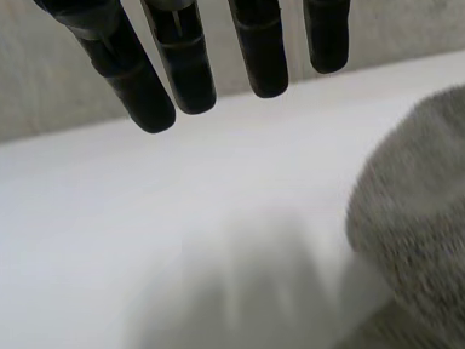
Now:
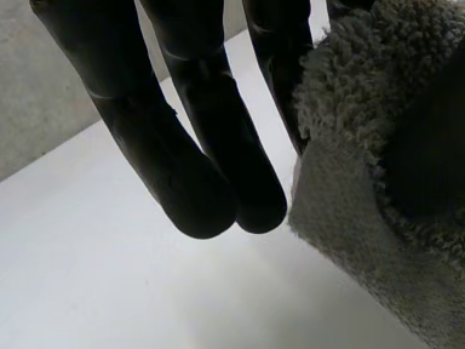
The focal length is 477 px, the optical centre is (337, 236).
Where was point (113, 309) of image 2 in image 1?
[104, 290]
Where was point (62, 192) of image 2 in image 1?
[122, 156]
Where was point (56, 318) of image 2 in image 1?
[49, 275]
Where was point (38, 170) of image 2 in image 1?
[113, 129]
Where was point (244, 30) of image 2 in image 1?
[356, 71]
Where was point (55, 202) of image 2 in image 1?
[110, 164]
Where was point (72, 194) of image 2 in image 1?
[129, 162]
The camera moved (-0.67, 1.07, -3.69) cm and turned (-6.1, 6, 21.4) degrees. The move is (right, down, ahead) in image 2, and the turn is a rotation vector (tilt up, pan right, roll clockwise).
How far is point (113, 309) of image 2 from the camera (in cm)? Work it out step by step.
Match in image 1: (104, 290)
Lens distortion: small
Without the rotation = (104, 290) rotated by (6.1, -6, -21.4) degrees = (73, 335)
Shift in x = 73 - 113 = -40 px
Pixels from centre = 73 - 337 = -264 px
Depth = (focal length * move right - pixels from centre * move ahead) / shift = (477 * (-0.67) - (-264) * (-3.69)) / (-40) = (-319.59 - 974.16) / (-40) = -1293.75 / (-40) = 32.3 cm
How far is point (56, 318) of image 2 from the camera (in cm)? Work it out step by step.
Match in image 1: (49, 275)
Lens distortion: small
Without the rotation = (49, 275) rotated by (6.1, -6, -21.4) degrees = (10, 344)
Shift in x = 10 - 56 = -46 px
Pixels from centre = 10 - 337 = -327 px
Depth = (focal length * move right - pixels from centre * move ahead) / shift = (477 * (-0.67) - (-327) * (-3.69)) / (-46) = (-319.59 - 1206.63) / (-46) = -1526.22 / (-46) = 33.2 cm
